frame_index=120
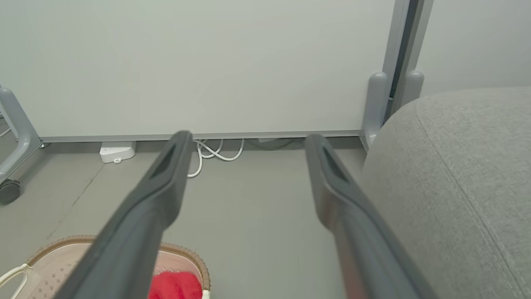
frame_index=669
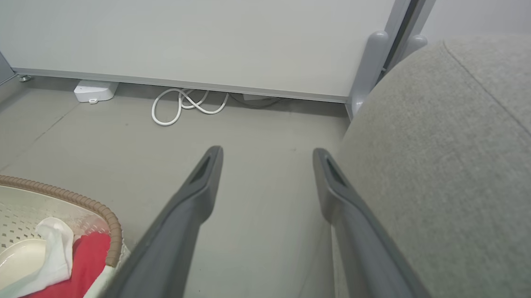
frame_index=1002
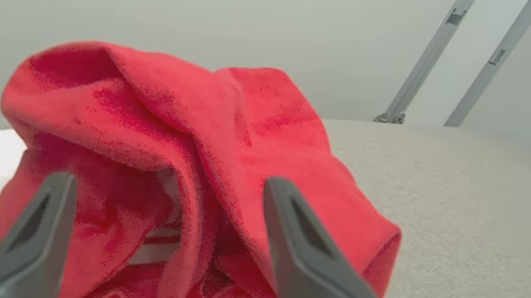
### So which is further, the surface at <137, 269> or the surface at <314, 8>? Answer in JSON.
{"answer": "surface at <314, 8>"}

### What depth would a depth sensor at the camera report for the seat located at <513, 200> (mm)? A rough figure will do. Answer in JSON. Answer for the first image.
{"answer_mm": 234}

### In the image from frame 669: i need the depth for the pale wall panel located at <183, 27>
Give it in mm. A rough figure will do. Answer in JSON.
{"answer_mm": 476}

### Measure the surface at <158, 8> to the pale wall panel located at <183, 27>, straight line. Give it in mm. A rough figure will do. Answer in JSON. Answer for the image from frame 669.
{"answer_mm": 55}

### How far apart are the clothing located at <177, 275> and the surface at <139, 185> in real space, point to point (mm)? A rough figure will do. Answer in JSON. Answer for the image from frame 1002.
{"answer_mm": 33}

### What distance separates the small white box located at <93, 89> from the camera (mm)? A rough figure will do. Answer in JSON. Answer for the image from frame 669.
{"answer_mm": 614}

